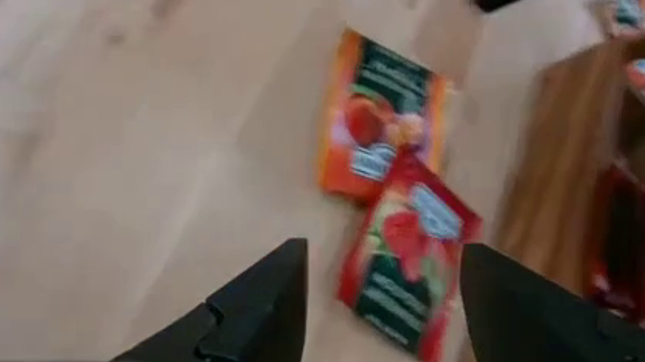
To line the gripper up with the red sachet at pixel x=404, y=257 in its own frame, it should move 1.3 centimeters right and 4.9 centimeters down.
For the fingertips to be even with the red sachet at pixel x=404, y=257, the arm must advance 9.4 centimeters.
